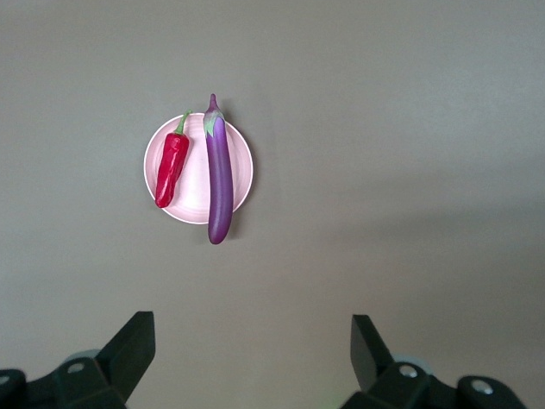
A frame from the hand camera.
From this vantage point, how far off is the plate at (197,179)?
A) 62.0 centimeters
B) 29.8 centimeters
C) 268.0 centimeters
D) 128.9 centimeters
-> A) 62.0 centimeters
From this vantage point, how far off is the surface at (247,363)?
A) 287.8 centimeters
B) 67.0 centimeters
C) 138.8 centimeters
D) 32.3 centimeters
-> B) 67.0 centimeters
From this vantage point, how far off is the surface at (335,364)?
A) 35.0 centimeters
B) 66.1 centimeters
-> B) 66.1 centimeters
